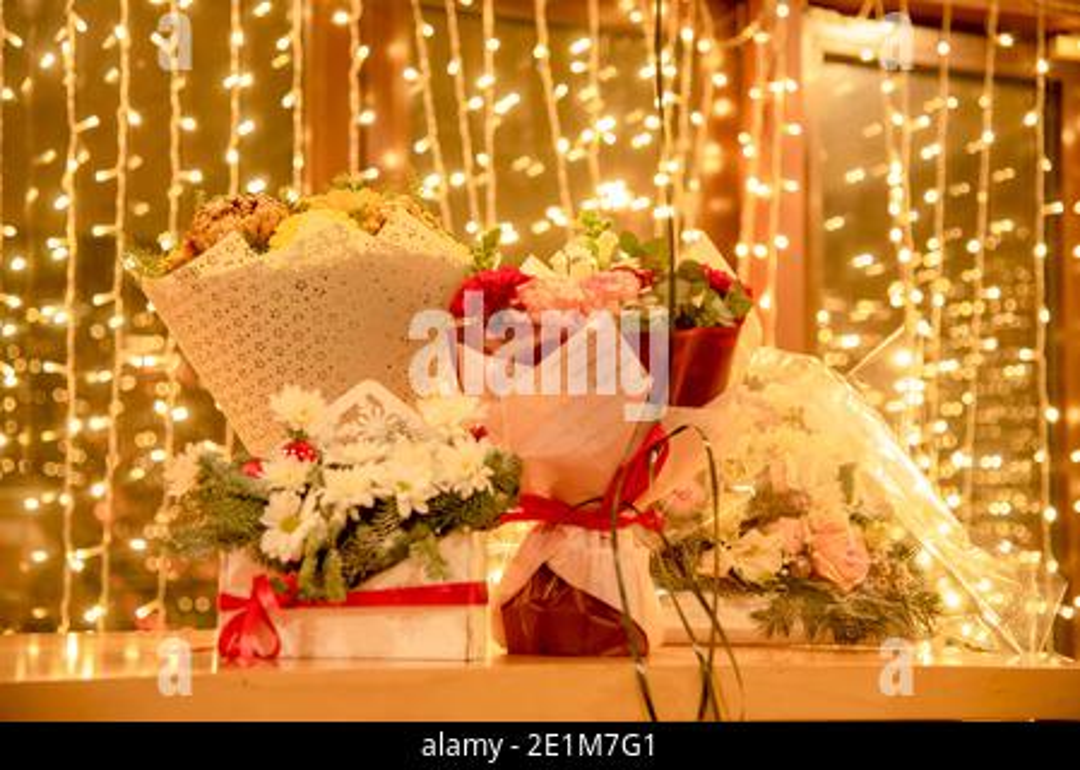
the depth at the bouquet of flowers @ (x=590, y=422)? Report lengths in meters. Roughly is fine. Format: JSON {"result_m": 2.3}
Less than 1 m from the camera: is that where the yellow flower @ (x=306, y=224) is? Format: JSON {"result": false}
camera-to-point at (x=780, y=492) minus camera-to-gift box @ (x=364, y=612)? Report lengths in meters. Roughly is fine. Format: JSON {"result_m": 0.4}
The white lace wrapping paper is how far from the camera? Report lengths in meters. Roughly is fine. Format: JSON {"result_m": 2.4}
